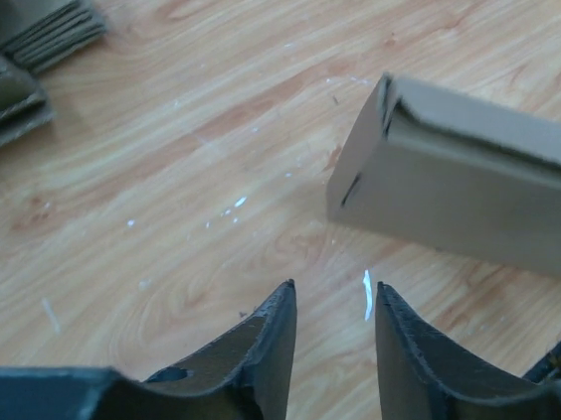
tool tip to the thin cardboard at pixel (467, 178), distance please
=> 8.8 centimetres
